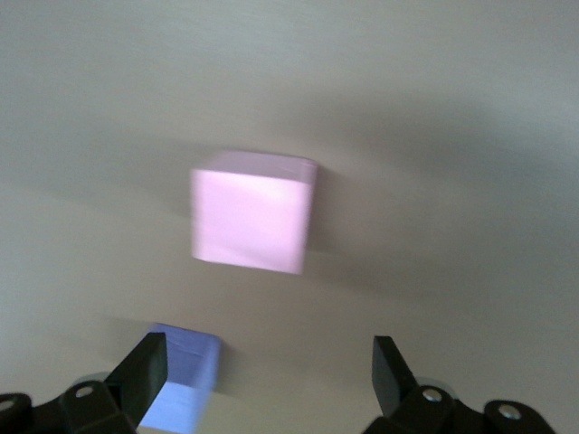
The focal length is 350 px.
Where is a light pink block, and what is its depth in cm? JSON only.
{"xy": [250, 196], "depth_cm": 20.5}
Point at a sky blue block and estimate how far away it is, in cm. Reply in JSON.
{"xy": [175, 411], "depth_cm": 28.4}
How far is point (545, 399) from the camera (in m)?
0.302
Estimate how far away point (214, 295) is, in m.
0.305
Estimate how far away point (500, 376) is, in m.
0.299
